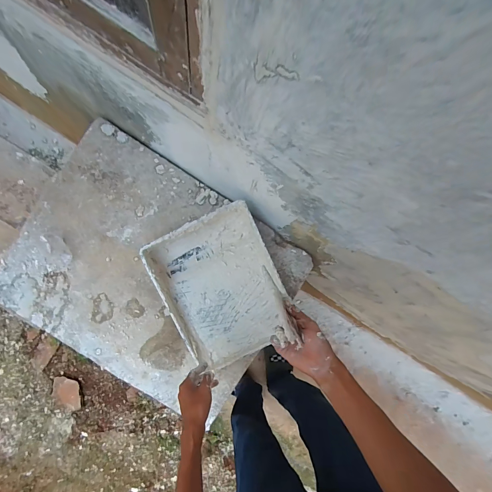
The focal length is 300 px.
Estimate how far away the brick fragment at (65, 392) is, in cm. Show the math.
Edge pixels: (67, 377), (67, 410)
Actual size ≈ 15.1 cm
Apparent size = 410 − 377 = 33 px
Distance = focal length × actual size / apparent size = 300 × 15.1 / 33 = 137.3 cm
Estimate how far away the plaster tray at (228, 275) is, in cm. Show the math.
Edge pixels: (189, 222), (252, 354)
Actual size ≈ 36.4 cm
Apparent size = √((252 − 189)² + (354 − 222)²) = 146 px
Distance = focal length × actual size / apparent size = 300 × 36.4 / 146 = 74.8 cm
